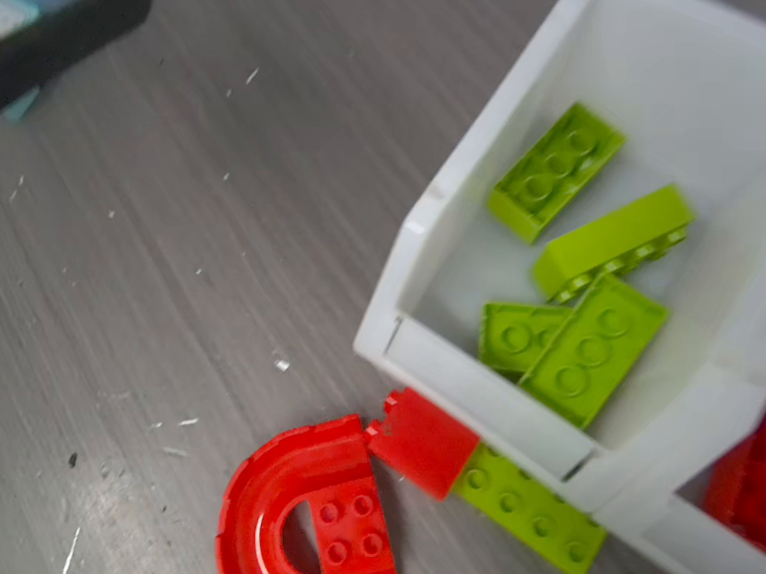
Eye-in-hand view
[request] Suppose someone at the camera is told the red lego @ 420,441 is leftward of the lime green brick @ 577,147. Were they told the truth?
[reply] Yes.
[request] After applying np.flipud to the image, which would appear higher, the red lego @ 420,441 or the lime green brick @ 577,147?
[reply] The red lego.
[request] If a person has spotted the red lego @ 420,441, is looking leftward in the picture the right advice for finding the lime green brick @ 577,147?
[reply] No.
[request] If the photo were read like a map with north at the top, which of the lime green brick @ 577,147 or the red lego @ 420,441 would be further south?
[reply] The red lego.
